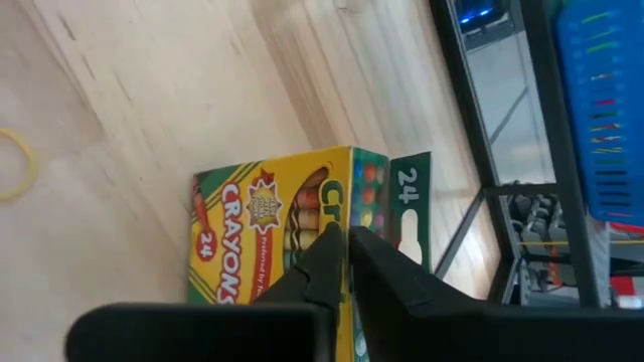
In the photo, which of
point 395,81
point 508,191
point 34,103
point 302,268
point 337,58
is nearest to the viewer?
point 302,268

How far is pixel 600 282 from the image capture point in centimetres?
21.8

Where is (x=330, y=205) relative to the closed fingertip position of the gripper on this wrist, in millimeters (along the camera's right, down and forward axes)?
(-7, -11, 2)

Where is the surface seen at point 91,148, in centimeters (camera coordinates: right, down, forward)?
(-9.6, -1.5, 13.6)

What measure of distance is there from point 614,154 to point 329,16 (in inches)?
8.08

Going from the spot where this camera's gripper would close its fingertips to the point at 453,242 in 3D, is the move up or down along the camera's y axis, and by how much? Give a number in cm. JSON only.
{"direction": "down", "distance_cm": 5.1}

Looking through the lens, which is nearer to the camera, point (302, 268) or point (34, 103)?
point (302, 268)

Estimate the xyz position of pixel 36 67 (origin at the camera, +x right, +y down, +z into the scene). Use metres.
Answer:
(-0.110, -0.045, 0.126)

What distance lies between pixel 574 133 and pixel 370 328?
0.178m

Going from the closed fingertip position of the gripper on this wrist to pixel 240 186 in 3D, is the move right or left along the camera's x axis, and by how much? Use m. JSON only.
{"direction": "left", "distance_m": 0.044}

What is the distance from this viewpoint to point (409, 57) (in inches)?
13.34

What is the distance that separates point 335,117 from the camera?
248 millimetres

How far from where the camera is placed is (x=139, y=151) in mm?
150

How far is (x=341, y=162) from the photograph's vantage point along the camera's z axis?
0.111 metres

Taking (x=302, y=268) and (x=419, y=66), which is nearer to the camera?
(x=302, y=268)

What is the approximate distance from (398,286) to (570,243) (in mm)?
209

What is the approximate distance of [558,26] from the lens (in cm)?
16.4

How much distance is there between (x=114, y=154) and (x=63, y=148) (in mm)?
18

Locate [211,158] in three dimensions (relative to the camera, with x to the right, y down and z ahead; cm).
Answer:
(-5.8, -1.3, 17.5)

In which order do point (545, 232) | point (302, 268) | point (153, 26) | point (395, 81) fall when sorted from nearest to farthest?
1. point (302, 268)
2. point (153, 26)
3. point (395, 81)
4. point (545, 232)

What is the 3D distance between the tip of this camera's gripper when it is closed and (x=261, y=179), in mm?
46

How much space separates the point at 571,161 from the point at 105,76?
24.8 cm

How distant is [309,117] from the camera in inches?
9.02

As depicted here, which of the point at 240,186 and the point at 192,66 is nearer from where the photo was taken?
the point at 240,186

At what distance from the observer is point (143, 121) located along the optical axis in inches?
5.98

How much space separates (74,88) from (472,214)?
42.6 centimetres

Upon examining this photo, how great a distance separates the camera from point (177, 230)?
6.27 inches
